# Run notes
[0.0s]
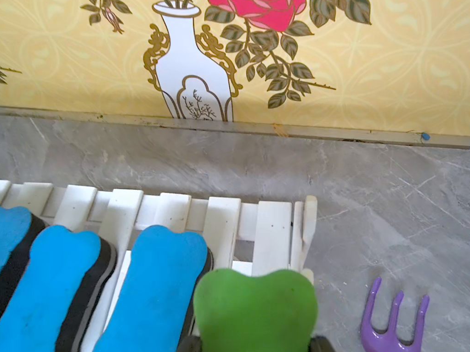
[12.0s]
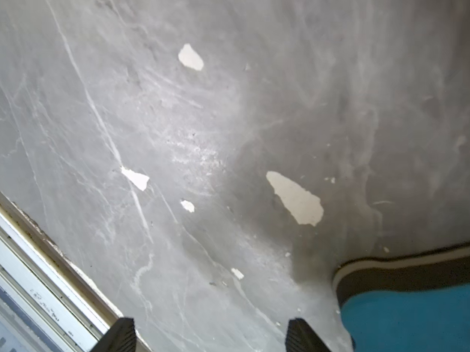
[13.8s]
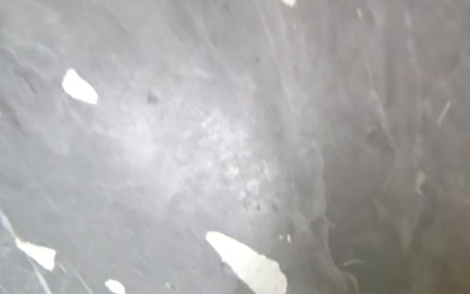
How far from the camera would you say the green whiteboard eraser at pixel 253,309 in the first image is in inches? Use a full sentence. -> By my estimate, the green whiteboard eraser at pixel 253,309 in the first image is 3.6 inches from the camera.
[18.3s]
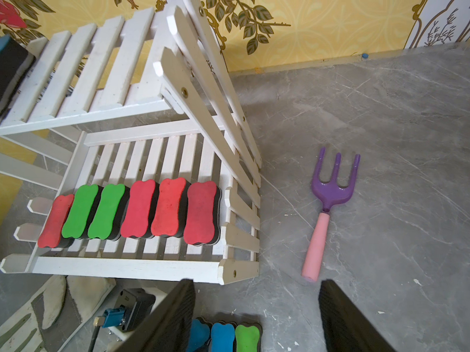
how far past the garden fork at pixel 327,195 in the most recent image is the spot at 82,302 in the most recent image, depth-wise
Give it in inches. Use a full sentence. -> Behind the garden fork at pixel 327,195 in the most recent image, at a greater camera distance, sits the spot at 82,302 in the most recent image, by 2.9 inches.
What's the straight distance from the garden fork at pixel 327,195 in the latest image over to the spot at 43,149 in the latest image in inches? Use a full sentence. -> From the garden fork at pixel 327,195 in the latest image to the spot at 43,149 in the latest image it is 17.8 inches.
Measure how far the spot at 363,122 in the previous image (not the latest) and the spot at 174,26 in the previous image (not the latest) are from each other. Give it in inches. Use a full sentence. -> The estimated distance from the spot at 174,26 in the previous image (not the latest) to the spot at 363,122 in the previous image (not the latest) is 2.0 inches.
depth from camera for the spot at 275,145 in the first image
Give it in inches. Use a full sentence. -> The estimated depth of the spot at 275,145 in the first image from the camera is 21.5 inches.
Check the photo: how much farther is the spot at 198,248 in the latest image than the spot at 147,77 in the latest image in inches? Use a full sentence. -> The camera's distance to the spot at 198,248 in the latest image is greater than its distance to the spot at 147,77 in the latest image by 3.8 inches.
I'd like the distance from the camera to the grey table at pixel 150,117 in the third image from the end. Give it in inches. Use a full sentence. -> The camera is separated from the grey table at pixel 150,117 in the third image from the end by 4.1 inches.
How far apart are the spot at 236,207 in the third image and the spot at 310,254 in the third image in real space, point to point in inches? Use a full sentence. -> The spot at 236,207 in the third image and the spot at 310,254 in the third image sit about 0.9 inches from each other.
